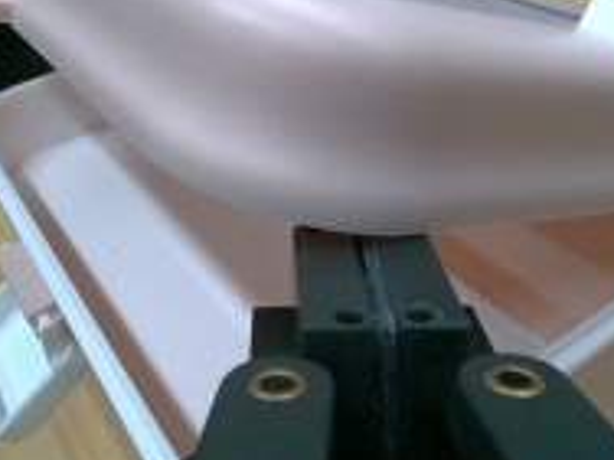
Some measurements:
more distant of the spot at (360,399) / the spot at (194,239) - the spot at (194,239)
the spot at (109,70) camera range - 11.9 centimeters
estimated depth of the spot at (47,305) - 17.2 centimeters
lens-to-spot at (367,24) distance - 8.4 centimeters
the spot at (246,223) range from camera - 22.9 centimeters
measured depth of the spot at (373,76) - 8.4 centimeters
